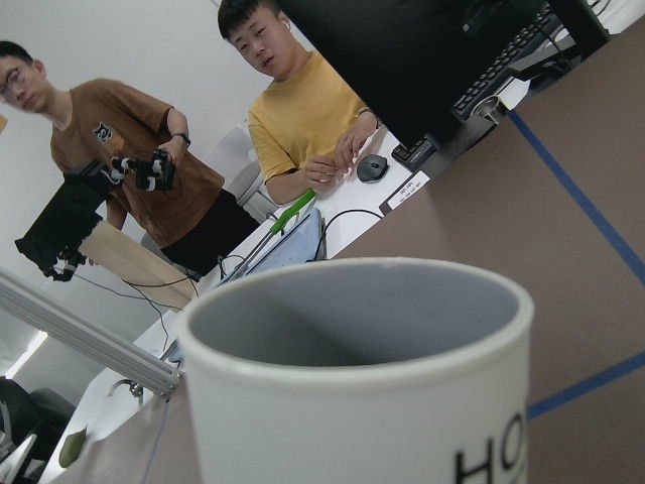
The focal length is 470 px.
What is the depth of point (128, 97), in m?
1.776
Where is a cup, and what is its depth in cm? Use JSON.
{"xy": [344, 402], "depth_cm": 8.0}
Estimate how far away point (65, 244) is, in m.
1.521
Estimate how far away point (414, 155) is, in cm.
98.3
